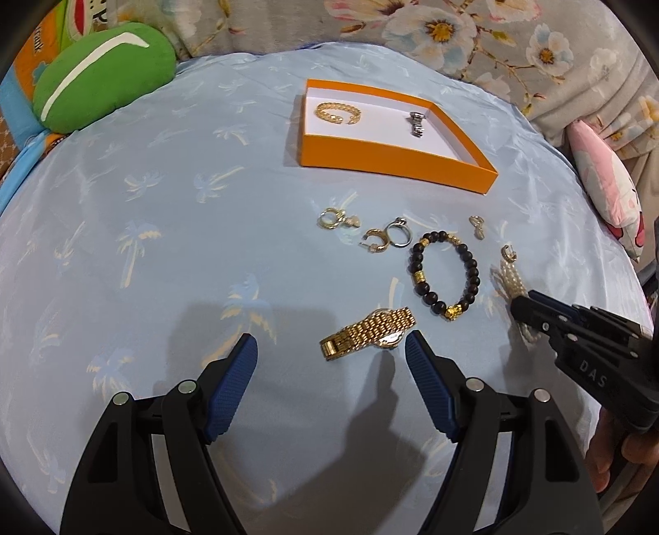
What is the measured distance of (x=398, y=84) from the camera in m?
0.39

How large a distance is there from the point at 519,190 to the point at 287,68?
452 millimetres

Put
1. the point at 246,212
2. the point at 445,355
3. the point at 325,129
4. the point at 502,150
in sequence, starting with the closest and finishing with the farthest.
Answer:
the point at 445,355 → the point at 246,212 → the point at 325,129 → the point at 502,150

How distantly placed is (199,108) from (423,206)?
0.32m

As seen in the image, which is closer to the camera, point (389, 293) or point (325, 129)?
point (389, 293)

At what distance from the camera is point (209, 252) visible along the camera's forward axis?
0.15 meters

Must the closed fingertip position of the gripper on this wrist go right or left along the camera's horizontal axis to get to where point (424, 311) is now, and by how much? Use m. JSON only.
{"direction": "right", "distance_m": 0.060}

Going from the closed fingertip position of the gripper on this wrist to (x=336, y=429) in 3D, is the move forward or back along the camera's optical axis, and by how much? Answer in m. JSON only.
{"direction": "back", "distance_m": 0.025}

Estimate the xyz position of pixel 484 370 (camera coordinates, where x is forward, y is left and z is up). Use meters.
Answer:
(0.130, -0.099, -0.066)

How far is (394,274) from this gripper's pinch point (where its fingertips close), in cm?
6.1

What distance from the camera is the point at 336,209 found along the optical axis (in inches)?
7.32

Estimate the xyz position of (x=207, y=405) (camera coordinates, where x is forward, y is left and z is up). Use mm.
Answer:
(65, 38, -44)

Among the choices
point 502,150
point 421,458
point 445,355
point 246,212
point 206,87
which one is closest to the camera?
point 421,458

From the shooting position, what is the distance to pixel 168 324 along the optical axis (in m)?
0.12

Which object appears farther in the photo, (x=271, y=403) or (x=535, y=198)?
(x=535, y=198)

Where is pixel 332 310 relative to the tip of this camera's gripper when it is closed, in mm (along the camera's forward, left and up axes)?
(11, -2, 11)

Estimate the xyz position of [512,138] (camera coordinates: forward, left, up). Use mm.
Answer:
(374, -382, 268)

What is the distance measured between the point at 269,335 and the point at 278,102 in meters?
0.32

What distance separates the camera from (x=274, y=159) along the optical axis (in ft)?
0.70

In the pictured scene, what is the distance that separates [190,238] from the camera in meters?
0.15

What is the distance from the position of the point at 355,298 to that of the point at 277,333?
50mm

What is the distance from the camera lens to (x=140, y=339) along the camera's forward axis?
0.11 meters

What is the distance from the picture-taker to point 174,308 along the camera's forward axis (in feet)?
0.41

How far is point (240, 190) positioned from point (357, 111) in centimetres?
21.5

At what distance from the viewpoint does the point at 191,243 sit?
151mm

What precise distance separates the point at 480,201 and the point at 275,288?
0.748ft

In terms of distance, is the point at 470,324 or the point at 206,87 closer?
the point at 470,324
